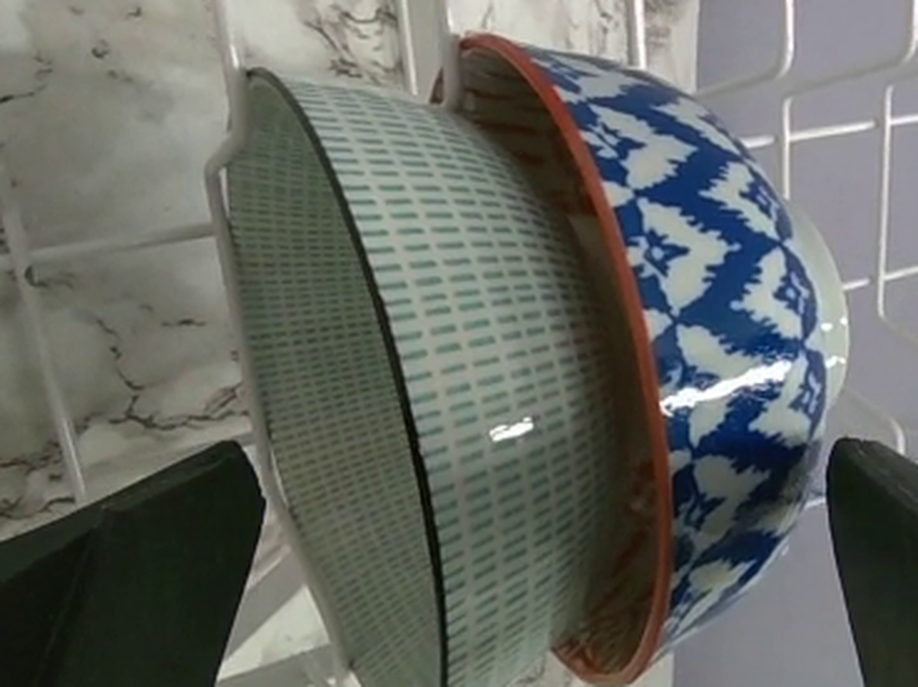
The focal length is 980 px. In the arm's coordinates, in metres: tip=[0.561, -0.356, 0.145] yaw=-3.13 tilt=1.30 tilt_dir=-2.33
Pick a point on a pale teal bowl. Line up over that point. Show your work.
Pale teal bowl: pixel (434, 404)
Where the gripper would land: (541, 460)
Offset right in the picture: about -0.033 m
Offset up in the picture: about 0.014 m
Picture right, in the arm's axes = (cos(yaw), sin(yaw)) = (cos(-3.13), sin(-3.13)) = (-1.000, -0.012)
Picture up, in the arm's axes = (-sin(yaw), cos(yaw)) = (0.012, -1.000)
Move = offset right * picture right + offset up * picture up = -0.033 * (-1.000, -0.012) + 0.014 * (0.012, -1.000) = (0.033, -0.014) m
Goal = tip + move = (0.561, -0.356) + (0.033, -0.014) = (0.594, -0.370) m
Distance to move = sqrt(0.033^2 + (-0.014)^2) = 0.036 m
Lined up to begin with (within 0.02 m)? 0.036 >= 0.02, so no
